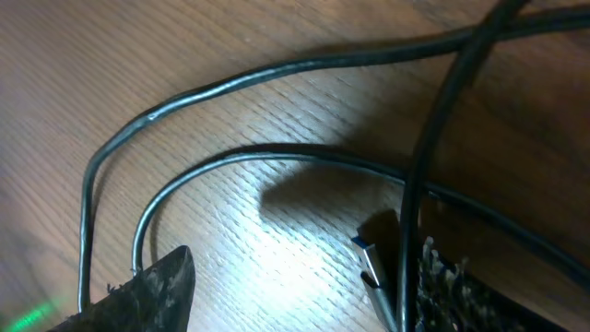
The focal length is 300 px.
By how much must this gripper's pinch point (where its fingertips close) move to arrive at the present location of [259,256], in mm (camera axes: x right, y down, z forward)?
(-13, 3, 27)

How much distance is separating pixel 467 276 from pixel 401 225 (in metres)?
0.02

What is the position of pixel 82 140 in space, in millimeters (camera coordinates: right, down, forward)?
(-106, -12, 150)

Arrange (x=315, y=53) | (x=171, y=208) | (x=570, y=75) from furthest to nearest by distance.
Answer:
(x=171, y=208) → (x=315, y=53) → (x=570, y=75)

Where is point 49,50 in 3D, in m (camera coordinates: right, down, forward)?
(-0.117, -0.055, 0.143)

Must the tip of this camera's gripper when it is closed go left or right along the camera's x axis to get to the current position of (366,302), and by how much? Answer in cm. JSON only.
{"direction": "right", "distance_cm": 2.7}

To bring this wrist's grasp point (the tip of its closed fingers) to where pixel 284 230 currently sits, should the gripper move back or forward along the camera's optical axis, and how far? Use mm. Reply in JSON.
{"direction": "forward", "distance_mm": 19}

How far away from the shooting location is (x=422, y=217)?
0.09 metres

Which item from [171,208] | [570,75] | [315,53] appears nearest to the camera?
[570,75]

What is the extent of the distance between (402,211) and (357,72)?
44mm

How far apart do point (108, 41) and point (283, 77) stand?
0.275 feet

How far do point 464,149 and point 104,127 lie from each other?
14.9cm

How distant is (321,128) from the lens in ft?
0.32

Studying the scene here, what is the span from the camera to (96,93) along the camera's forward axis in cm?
13.7

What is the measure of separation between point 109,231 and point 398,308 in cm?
14.8

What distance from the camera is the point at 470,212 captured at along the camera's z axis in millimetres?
86

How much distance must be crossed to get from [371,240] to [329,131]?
39 millimetres

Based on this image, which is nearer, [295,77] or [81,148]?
[295,77]

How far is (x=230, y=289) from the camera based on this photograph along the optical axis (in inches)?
5.22

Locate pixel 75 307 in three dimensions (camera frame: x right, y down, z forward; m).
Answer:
(-0.144, 0.094, 0.196)

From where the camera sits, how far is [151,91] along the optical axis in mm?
123

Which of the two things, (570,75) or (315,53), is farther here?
(315,53)

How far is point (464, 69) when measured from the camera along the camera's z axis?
0.255 feet

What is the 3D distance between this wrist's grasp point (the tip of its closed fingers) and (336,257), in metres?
0.02

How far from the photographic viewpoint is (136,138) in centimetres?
13.3

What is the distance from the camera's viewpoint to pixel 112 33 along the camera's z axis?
0.12m
